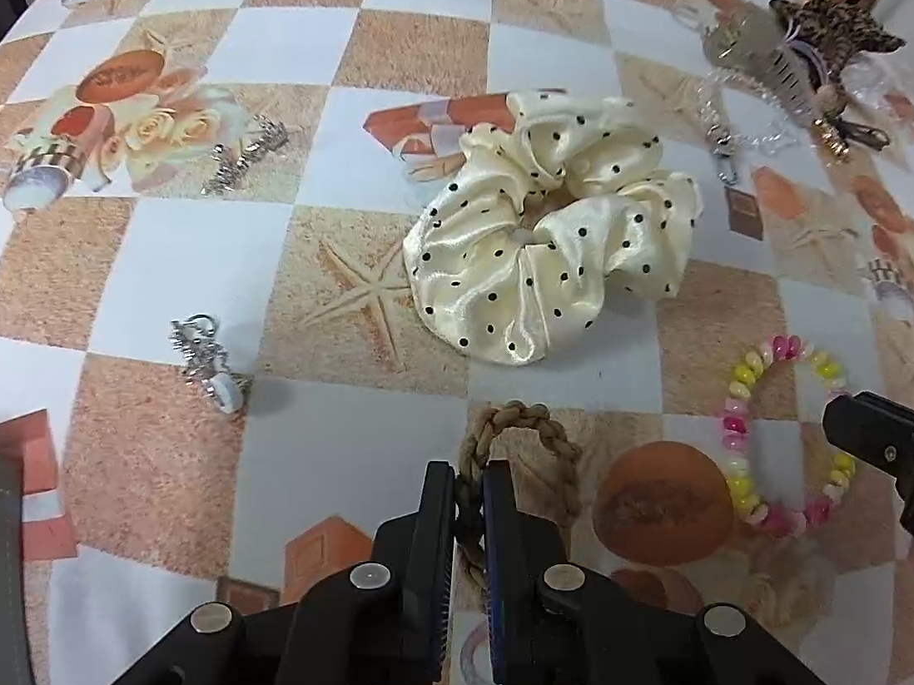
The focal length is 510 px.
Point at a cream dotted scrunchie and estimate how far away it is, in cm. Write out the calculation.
Position in the image: (504, 291)
Opposite edges: (501, 129), (592, 323)
Span in pixels = sqrt((592 - 501)^2 + (323 - 129)^2) = 214 px
True span: about 6.6 cm
Distance from the camera = focal length * true span / span in pixels = 510 * 6.6 / 214 = 15.7 cm
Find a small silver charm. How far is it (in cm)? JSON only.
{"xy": [207, 370], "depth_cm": 14.6}
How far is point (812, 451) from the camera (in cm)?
17.0
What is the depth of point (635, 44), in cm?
23.8
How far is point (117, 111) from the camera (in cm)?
17.7
